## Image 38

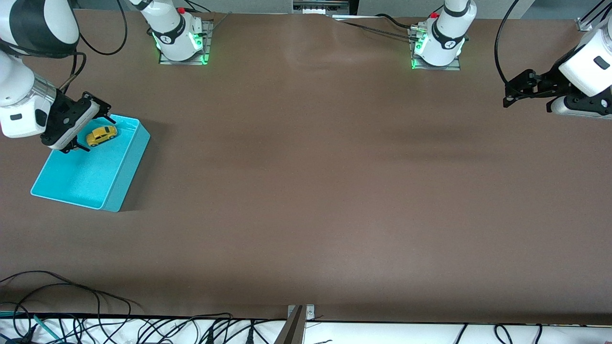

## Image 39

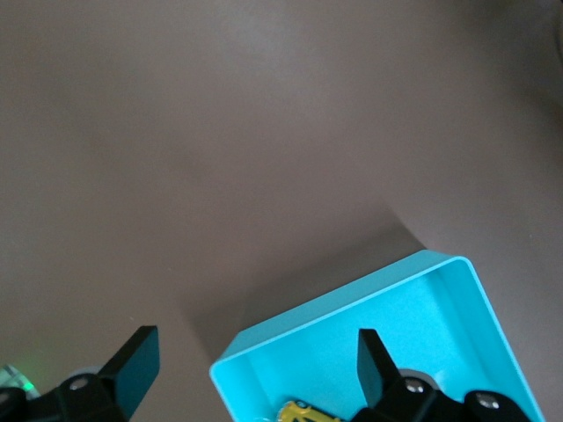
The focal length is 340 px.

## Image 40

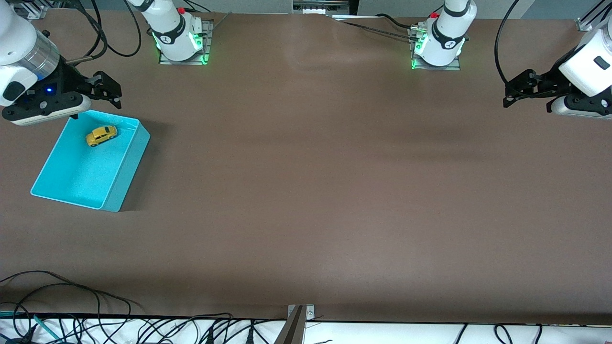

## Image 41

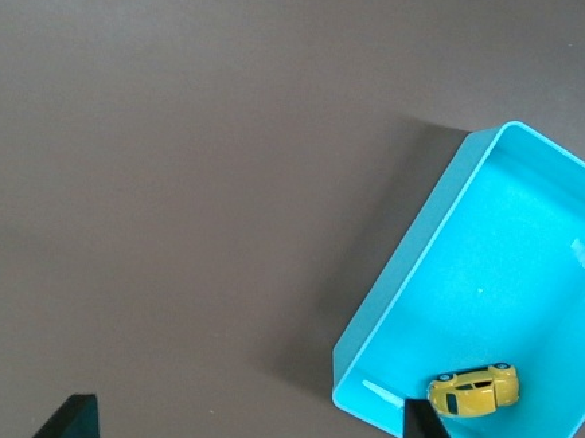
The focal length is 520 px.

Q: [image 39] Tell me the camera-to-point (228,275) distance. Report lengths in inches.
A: 19.0
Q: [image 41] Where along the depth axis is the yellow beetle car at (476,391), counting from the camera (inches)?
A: 23.3
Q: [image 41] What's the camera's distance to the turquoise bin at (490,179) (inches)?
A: 22.9
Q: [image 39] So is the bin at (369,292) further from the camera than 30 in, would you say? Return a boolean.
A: false
